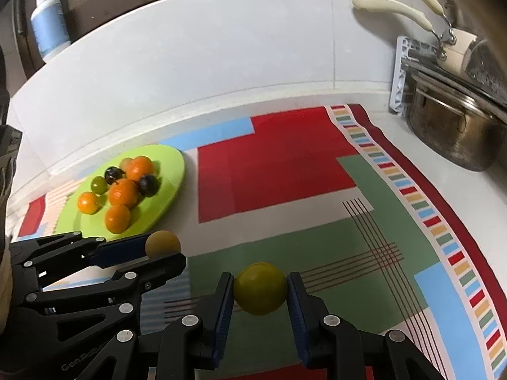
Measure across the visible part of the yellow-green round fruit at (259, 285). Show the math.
Physical span ≈ 2.7 cm
Opposite edges: (249, 265), (272, 312)
Apparent span = √((272 - 249)² + (312 - 265)²) = 52 px
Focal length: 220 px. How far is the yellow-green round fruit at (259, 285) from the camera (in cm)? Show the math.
Depth = focal length · physical span / apparent span = 220 · 2.7 / 52 = 11.4 cm
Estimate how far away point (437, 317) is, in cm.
12.4
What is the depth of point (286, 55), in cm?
27.2
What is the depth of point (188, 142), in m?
0.32
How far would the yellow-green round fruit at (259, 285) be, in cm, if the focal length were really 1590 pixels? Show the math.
Depth = focal length · physical span / apparent span = 1590 · 2.7 / 52 = 82.6 cm
